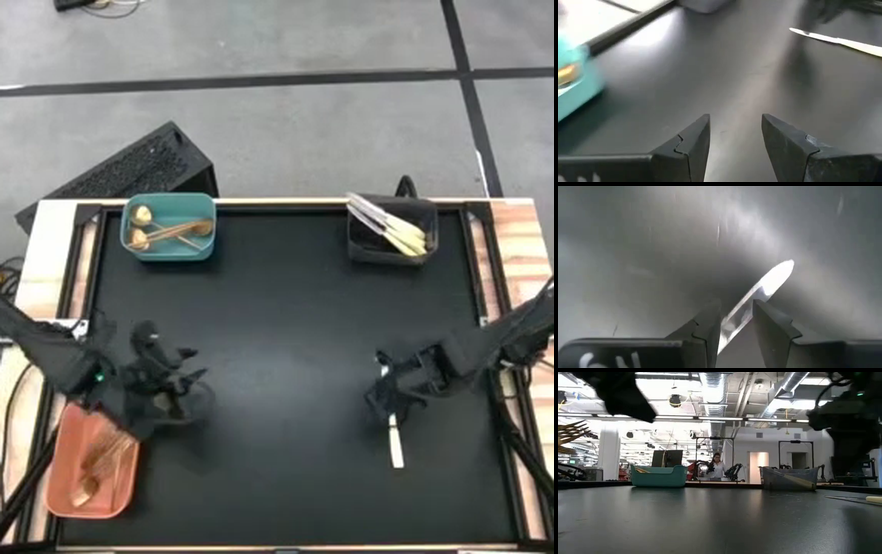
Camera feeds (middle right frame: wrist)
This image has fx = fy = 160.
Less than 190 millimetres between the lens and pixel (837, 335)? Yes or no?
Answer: yes
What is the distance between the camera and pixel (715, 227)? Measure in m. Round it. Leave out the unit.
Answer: 0.16
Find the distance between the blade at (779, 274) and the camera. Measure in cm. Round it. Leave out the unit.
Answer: 15
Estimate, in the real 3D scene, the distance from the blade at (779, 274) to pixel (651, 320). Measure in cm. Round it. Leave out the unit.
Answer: 14
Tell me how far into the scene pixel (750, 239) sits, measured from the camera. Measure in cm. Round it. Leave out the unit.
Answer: 15
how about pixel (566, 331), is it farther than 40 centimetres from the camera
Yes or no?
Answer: no
